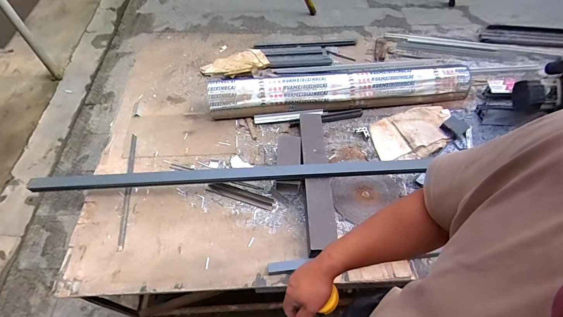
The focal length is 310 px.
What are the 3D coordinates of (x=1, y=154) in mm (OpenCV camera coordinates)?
(-1769, -26, 1926)

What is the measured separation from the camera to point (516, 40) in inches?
63.56

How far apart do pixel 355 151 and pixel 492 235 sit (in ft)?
3.008

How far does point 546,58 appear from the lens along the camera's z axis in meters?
1.528

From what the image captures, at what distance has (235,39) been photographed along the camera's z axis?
4.994 feet

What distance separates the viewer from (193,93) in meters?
1.311

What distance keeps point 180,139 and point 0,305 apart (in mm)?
1256

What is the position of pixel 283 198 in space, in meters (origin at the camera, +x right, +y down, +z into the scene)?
(0.007, 0.136, 1.033)

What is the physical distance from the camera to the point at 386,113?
1.291m

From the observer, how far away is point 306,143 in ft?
3.607

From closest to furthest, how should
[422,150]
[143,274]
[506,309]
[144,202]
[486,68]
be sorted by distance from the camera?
[506,309] < [143,274] < [144,202] < [422,150] < [486,68]

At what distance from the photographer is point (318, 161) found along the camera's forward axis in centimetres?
105.0

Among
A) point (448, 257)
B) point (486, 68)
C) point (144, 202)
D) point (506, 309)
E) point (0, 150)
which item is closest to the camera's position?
point (506, 309)

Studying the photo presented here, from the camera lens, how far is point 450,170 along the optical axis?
0.450 metres

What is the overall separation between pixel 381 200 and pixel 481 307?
0.814 m

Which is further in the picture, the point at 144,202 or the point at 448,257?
the point at 144,202

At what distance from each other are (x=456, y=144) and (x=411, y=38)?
680mm

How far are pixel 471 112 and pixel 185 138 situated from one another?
118.5 cm

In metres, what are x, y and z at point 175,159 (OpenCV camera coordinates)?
(-0.383, 0.005, 1.107)

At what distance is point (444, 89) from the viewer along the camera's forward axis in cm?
128.5

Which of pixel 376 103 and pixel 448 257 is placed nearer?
pixel 448 257

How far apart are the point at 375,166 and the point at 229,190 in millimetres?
488

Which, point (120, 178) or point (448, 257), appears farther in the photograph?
point (120, 178)
